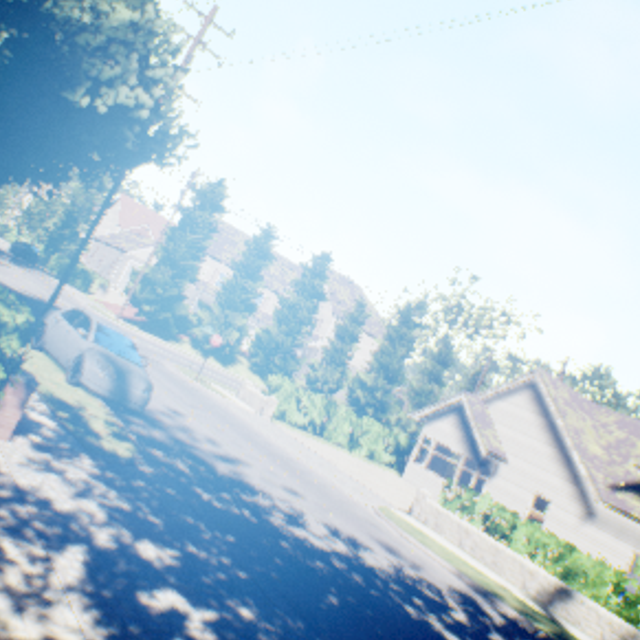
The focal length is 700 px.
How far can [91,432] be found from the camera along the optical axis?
13.5 metres

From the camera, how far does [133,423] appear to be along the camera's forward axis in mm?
16922

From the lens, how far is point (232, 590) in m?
9.43

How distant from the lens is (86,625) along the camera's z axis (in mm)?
6823

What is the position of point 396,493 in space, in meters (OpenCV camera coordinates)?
(3.07, 6.83, 29.92)

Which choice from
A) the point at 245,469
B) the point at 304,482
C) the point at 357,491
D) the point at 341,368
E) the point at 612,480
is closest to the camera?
the point at 245,469

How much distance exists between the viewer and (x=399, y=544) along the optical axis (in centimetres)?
1903

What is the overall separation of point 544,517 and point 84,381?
2325 cm

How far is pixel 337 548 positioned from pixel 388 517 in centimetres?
699

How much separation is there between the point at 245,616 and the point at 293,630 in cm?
82

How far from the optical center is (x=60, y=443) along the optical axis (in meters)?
11.8

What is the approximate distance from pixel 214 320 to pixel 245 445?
31584mm

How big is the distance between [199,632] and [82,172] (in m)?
15.6

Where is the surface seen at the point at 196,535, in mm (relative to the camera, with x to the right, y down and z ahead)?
(-1855, 3117, 10936)

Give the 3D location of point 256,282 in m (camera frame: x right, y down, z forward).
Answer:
(-4.92, -3.11, 53.27)

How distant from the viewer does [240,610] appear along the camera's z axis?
890 cm

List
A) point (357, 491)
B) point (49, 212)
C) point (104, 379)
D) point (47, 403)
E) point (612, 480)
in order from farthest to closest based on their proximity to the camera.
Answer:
point (49, 212)
point (612, 480)
point (357, 491)
point (104, 379)
point (47, 403)

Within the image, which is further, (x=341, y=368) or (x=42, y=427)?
(x=341, y=368)

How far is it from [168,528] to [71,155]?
463 inches

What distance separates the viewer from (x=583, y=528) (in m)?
31.1

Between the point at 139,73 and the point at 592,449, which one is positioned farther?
the point at 592,449

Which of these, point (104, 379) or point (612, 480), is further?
point (612, 480)

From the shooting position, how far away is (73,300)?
4607 centimetres
